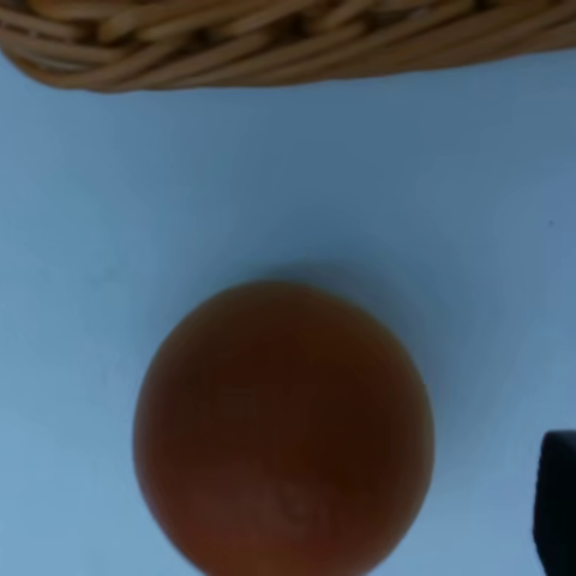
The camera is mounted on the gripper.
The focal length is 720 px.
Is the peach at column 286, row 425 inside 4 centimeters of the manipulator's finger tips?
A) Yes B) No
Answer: A
